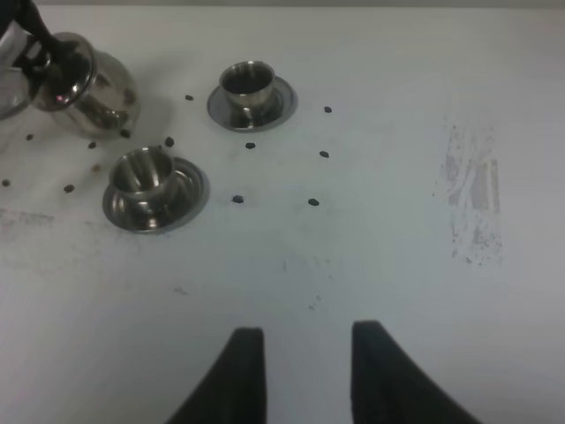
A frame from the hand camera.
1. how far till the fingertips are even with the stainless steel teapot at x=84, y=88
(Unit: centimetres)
34.6 cm.
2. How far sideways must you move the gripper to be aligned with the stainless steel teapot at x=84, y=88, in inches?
Left by 6.0 in.
